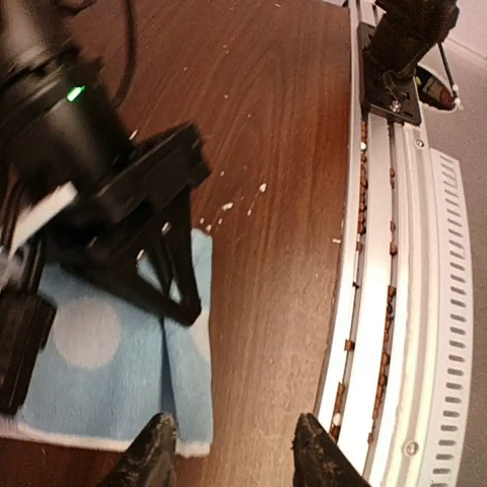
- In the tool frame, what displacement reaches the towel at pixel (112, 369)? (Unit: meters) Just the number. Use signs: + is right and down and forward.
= [-0.070, 0.050, 0.075]
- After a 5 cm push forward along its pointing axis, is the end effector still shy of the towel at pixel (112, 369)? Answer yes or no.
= yes
